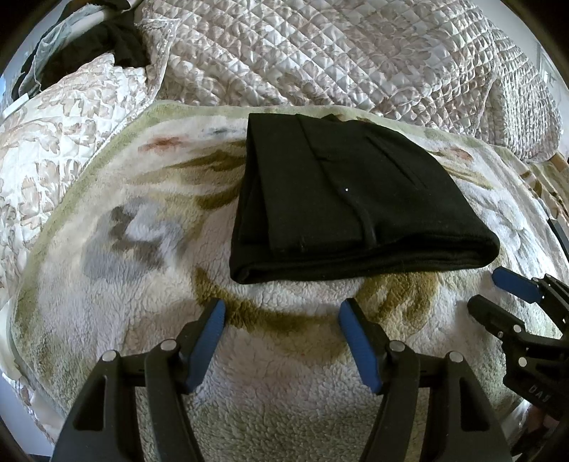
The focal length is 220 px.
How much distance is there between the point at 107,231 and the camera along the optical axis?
140 millimetres

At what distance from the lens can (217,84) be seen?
33.2 cm

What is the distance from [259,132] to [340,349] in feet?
0.598

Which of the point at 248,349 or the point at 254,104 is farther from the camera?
the point at 254,104

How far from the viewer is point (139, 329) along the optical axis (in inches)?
3.84

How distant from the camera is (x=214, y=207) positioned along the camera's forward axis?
0.566 ft

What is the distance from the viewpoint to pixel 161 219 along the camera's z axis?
0.154 metres

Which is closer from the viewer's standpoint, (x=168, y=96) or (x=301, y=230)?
(x=301, y=230)

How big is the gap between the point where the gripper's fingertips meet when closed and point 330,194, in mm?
73

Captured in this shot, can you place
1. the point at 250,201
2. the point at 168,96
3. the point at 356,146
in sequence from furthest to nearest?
the point at 168,96 → the point at 356,146 → the point at 250,201

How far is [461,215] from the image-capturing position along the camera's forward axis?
0.125 metres

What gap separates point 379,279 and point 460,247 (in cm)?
7.2

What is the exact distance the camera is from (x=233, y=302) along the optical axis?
0.393ft

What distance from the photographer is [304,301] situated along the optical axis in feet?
0.394

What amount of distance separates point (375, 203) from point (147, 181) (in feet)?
0.667

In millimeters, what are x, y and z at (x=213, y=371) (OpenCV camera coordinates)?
(-33, 62, 91)

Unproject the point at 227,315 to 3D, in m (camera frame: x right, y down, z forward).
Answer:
(-0.029, 0.039, 0.113)

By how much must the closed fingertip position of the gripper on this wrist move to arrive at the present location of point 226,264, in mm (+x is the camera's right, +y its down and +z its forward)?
(-35, -21, 8)

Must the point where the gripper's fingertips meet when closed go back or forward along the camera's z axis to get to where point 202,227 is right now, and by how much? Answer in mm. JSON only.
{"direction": "forward", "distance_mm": 26}

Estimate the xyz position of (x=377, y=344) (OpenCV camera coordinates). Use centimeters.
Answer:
(3.7, 3.9, 7.3)

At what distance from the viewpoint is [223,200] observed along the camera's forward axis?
0.590ft

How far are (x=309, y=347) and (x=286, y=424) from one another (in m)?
0.042

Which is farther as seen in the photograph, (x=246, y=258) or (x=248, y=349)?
(x=246, y=258)

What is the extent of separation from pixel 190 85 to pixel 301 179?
1.253 feet

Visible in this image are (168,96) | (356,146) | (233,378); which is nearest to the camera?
(233,378)

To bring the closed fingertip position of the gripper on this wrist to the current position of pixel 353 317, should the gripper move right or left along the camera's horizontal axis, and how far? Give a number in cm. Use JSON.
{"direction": "right", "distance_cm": 3.4}

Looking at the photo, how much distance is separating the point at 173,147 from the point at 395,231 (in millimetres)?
257
